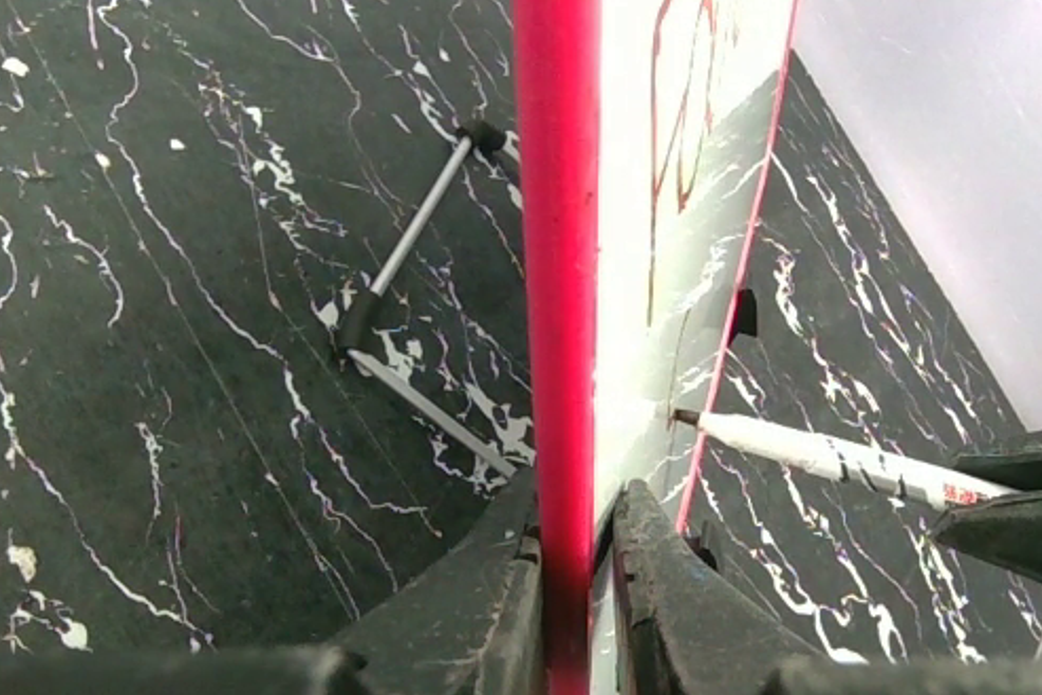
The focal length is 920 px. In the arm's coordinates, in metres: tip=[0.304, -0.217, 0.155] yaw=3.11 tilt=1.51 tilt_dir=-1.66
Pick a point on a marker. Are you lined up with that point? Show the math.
Marker: pixel (844, 461)
Where the gripper would land if lowered vertically: (224, 689)
Error right in the image ~ 0.082 m
Error up in the image ~ 0.039 m
Image right, in the arm's axes = (cos(yaw), sin(yaw)) = (cos(3.11), sin(3.11)) = (-1.000, 0.032)
Image up, in the arm's axes = (-sin(yaw), cos(yaw)) = (-0.032, -1.000)
Move = error right * image right + error up * image up = 0.082 * (-1.000, 0.032) + 0.039 * (-0.032, -1.000) = (-0.083, -0.036) m
Goal = tip + move = (0.304, -0.217) + (-0.083, -0.036) = (0.221, -0.253) m
Length of the move = sqrt((-0.083)**2 + (-0.036)**2) = 0.090 m
Lined up (within 0.02 m)? 0.090 >= 0.02, so no
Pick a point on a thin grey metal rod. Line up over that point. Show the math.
Thin grey metal rod: pixel (463, 144)
Where the gripper would land if lowered vertically: (224, 689)
Error right in the image ~ 0.043 m
Error up in the image ~ 0.234 m
Image right, in the arm's axes = (cos(yaw), sin(yaw)) = (cos(3.11), sin(3.11)) = (-1.000, 0.032)
Image up, in the arm's axes = (-sin(yaw), cos(yaw)) = (-0.032, -1.000)
Move = error right * image right + error up * image up = 0.043 * (-1.000, 0.032) + 0.234 * (-0.032, -1.000) = (-0.050, -0.233) m
Goal = tip + move = (0.304, -0.217) + (-0.050, -0.233) = (0.254, -0.450) m
Length of the move = sqrt((-0.050)**2 + (-0.233)**2) = 0.238 m
Lined up before the move (within 0.02 m)? 0.238 >= 0.02, so no
